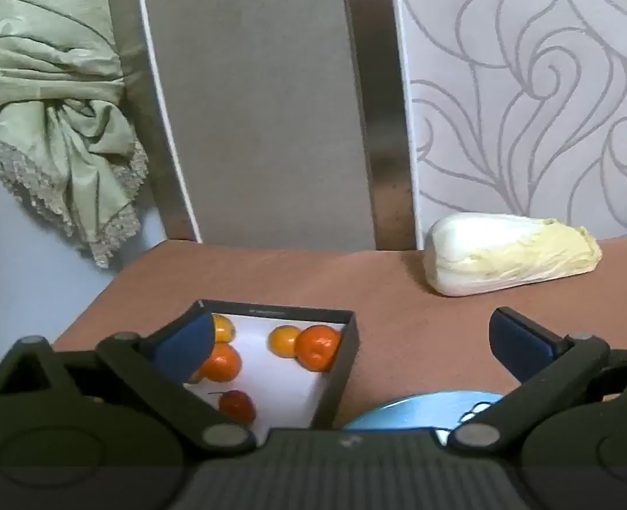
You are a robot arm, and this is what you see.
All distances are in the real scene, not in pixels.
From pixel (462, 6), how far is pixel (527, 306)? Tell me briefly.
Between pixel (462, 6) and pixel (527, 306), the distance is 366 mm.
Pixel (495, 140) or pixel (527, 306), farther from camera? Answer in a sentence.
Looking at pixel (495, 140) and pixel (527, 306), the one further back is pixel (495, 140).
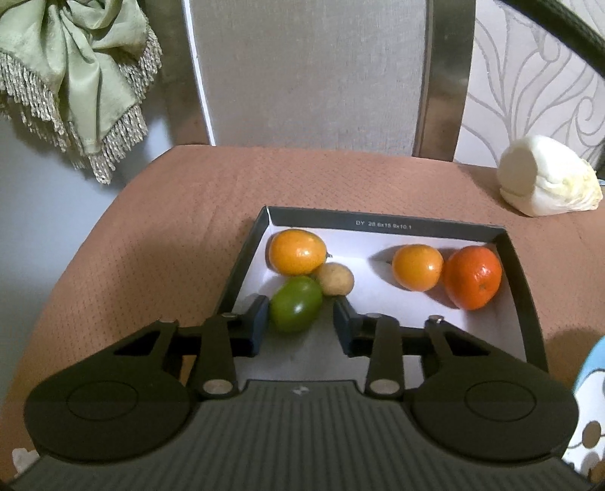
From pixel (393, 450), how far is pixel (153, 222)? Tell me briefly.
Between pixel (393, 450) and pixel (153, 222), the distance is 269 mm.
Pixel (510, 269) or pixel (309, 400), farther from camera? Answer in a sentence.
Looking at pixel (510, 269) and pixel (309, 400), the one further back is pixel (510, 269).
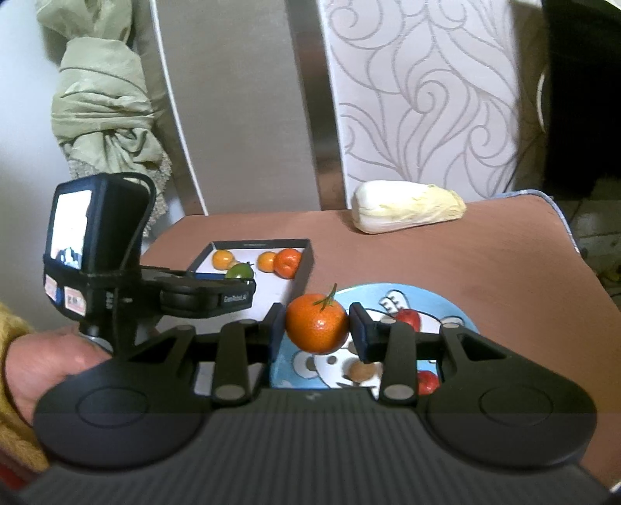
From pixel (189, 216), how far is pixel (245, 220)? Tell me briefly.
Between pixel (189, 216) and pixel (245, 220), the distance is 176 mm.
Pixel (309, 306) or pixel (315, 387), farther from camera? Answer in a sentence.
Looking at pixel (309, 306) and pixel (315, 387), the one further back is pixel (315, 387).
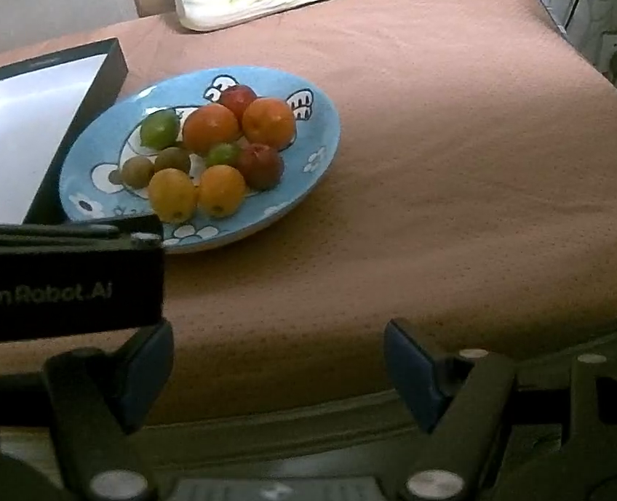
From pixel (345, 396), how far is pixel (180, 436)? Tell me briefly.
Between pixel (345, 396) and pixel (180, 436), the distance is 89 mm.
